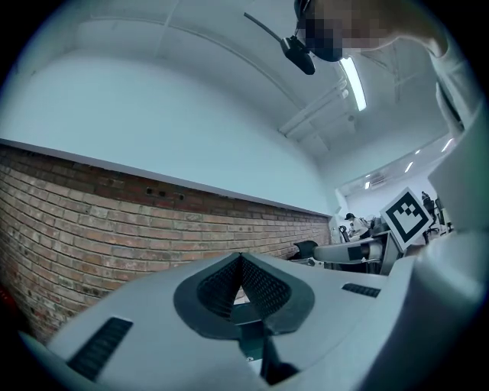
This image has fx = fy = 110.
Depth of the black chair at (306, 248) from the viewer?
40.2 inches
